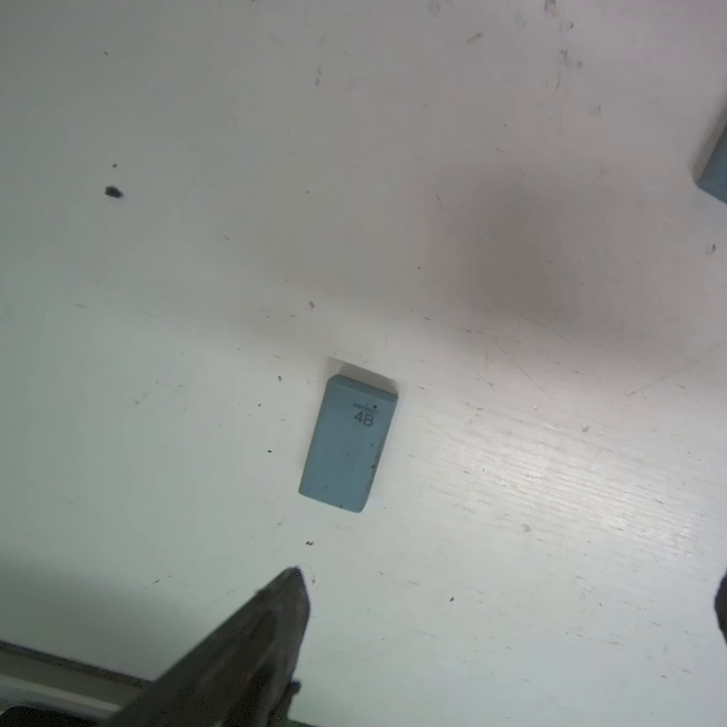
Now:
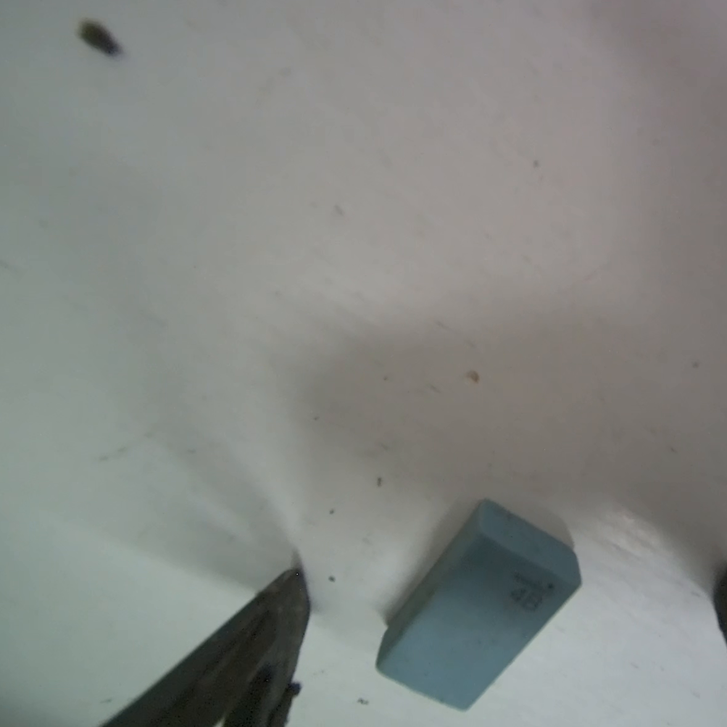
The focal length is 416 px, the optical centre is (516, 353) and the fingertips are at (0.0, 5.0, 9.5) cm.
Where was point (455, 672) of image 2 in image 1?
[343, 481]
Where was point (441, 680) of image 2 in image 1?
[337, 489]
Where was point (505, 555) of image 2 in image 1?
[346, 393]
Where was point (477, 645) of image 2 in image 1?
[348, 458]
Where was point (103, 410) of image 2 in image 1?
[133, 373]
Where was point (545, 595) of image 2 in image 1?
[374, 413]
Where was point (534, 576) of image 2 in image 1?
[364, 402]
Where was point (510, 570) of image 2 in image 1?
[350, 401]
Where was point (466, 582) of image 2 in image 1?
[330, 416]
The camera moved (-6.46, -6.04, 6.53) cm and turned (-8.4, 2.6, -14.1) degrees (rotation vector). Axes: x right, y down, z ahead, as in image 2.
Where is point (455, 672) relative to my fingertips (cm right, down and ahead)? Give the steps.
In image 1: (343, 481)
Lens distortion: small
With the camera's turn undone = (343, 481) rotated by (8.4, -2.6, 14.1) degrees = (307, 372)
Shift in y = 372 - 672 = -300 px
Pixels from centre = 372 - 353 = 19 px
Depth = (focal length × move down - pixels from centre × move ahead) / shift = (416 × (-6.04) - 19 × 6.53) / (-300) = (-2512.64 - 124.07) / (-300) = -2636.71 / (-300) = 8.8 cm
Right of the camera ≈ -1.3 cm
Down from the camera ≈ 6.3 cm
Offset = (right, down, depth) - fingertips = (-1.3, 6.3, 8.8) - (0.0, 5.0, 9.5) = (-1.3, 1.3, -0.7) cm
Between the fingers? yes
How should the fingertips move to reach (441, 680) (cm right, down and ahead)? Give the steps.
In image 1: (337, 489)
Lens distortion: small
With the camera's turn undone = (337, 489) rotated by (8.4, -2.6, 14.1) degrees = (299, 378)
Shift in y = 378 - 680 = -302 px
Pixels from centre = 378 - 353 = 25 px
Depth = (focal length × move down - pixels from centre × move ahead) / shift = (416 × (-6.04) - 25 × 6.53) / (-302) = (-2512.64 - 163.25) / (-302) = -2675.89 / (-302) = 8.9 cm
Right of the camera ≈ -1.6 cm
Down from the camera ≈ 6.5 cm
Offset = (right, down, depth) - fingertips = (-1.6, 6.5, 8.9) - (0.0, 5.0, 9.5) = (-1.6, 1.5, -0.6) cm
Between the fingers? maybe
